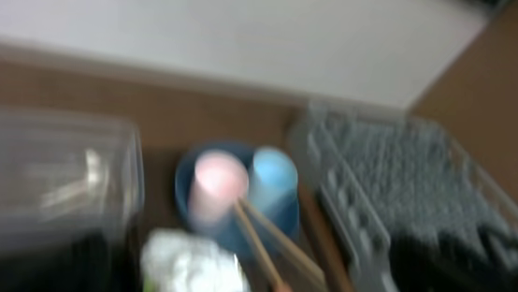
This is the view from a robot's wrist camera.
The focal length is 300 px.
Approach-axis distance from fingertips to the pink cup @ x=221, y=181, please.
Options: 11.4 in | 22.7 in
11.4 in
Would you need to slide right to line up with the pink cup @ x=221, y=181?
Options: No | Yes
No
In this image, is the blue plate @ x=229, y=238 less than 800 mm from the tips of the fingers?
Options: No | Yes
Yes
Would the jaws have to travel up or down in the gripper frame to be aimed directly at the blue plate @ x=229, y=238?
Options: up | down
down
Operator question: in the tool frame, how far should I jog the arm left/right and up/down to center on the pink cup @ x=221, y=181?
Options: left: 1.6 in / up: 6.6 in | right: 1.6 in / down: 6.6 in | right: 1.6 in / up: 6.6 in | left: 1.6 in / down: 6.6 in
left: 1.6 in / down: 6.6 in
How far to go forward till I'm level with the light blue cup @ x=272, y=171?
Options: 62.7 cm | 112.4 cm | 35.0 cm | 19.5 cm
35.0 cm
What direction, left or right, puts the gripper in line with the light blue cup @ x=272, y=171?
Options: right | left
right
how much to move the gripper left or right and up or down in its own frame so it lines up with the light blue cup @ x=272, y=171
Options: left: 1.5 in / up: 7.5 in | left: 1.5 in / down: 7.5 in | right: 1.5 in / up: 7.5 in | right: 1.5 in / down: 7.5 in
right: 1.5 in / down: 7.5 in
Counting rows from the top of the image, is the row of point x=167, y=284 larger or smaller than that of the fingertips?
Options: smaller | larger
larger
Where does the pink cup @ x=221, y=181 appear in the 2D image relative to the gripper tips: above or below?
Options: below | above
above
